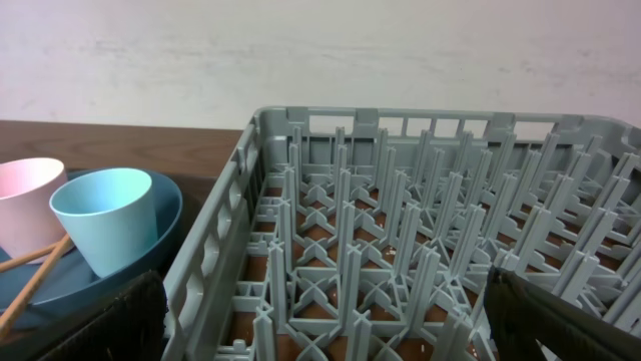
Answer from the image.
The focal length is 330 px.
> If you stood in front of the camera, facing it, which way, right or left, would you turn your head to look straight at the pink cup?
Right.
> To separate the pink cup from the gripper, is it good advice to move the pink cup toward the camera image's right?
No.
